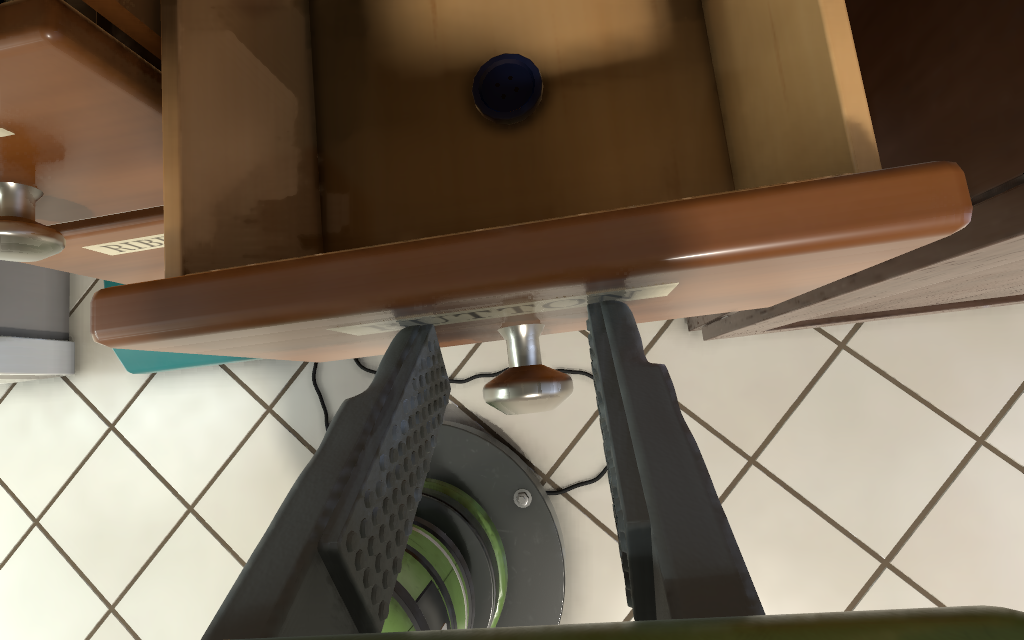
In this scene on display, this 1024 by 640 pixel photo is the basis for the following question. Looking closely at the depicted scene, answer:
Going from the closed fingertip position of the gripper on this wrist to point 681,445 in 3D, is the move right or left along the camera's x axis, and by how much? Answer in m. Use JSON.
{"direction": "right", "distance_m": 0.025}

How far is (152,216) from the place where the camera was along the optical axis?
0.252 m

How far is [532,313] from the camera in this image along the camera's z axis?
13.8 cm

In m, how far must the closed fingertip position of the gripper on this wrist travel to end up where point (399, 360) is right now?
0.041

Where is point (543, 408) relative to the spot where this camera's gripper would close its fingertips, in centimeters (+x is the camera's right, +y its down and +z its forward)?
(0.8, 2.5, 0.9)

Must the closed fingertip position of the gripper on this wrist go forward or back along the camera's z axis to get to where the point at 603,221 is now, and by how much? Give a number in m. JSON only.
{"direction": "back", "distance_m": 0.045}

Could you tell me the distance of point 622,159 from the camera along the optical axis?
20.2cm

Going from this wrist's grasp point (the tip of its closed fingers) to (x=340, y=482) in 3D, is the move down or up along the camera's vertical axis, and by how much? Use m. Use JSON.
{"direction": "down", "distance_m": 0.024}

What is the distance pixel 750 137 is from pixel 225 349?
182 millimetres

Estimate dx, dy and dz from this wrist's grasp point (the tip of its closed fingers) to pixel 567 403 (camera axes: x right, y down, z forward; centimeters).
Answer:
(8.2, 12.4, 60.9)

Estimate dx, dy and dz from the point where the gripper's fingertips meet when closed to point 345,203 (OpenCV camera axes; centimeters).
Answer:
(-7.4, -5.3, 7.1)

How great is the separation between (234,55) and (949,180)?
205mm

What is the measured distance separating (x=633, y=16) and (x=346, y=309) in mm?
182

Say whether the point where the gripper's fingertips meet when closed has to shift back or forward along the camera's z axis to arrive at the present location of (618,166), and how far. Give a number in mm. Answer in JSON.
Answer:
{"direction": "forward", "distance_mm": 55}

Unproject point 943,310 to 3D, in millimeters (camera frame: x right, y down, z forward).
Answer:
(504, -11, 583)

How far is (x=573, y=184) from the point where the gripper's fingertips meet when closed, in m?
0.085

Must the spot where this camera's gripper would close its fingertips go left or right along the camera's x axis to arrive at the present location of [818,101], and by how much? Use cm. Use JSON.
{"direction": "right", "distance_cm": 7.6}

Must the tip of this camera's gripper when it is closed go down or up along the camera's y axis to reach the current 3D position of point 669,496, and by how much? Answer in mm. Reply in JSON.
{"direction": "down", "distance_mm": 22}

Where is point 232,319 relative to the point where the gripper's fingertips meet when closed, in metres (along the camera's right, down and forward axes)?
(-0.064, -0.003, -0.035)

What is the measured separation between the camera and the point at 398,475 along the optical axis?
9.6 cm
